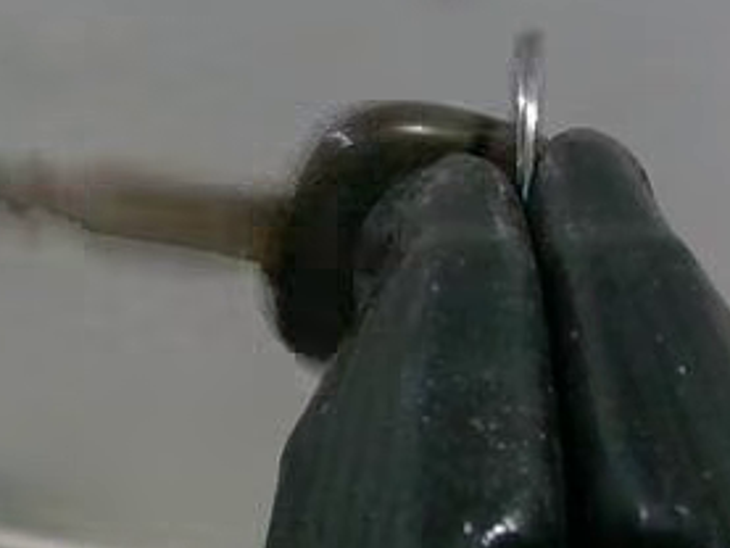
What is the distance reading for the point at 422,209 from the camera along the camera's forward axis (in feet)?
0.272

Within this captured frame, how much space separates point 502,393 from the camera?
0.064m

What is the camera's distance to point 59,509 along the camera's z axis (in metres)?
0.987

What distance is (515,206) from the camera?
3.40 inches

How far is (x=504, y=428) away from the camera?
62mm

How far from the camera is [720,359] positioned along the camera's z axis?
66 millimetres

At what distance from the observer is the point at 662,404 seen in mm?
63

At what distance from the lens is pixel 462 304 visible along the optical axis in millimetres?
70

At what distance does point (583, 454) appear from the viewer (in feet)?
0.210

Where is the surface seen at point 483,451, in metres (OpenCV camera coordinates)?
(0.007, 0.010, 0.060)

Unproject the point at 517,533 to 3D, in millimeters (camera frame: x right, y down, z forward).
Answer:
(8, 13, 58)
